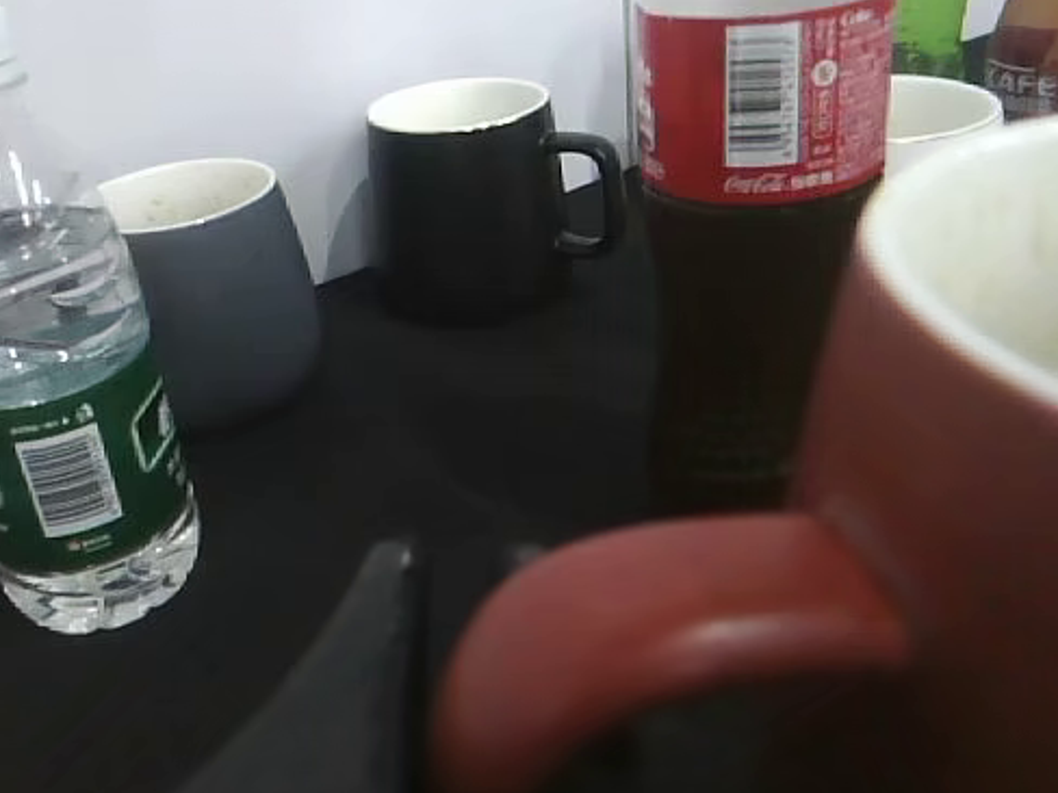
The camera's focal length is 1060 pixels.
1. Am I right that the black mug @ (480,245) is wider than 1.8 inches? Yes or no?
yes
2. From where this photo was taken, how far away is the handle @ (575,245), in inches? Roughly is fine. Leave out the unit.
18
